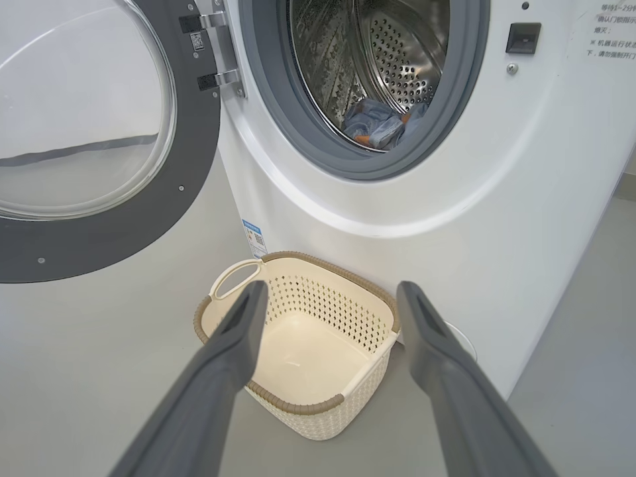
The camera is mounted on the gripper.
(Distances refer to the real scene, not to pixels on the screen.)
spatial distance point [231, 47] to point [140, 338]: 534 millimeters
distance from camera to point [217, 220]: 959 millimeters
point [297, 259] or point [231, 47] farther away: Point [297, 259]
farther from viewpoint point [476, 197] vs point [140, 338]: Point [140, 338]
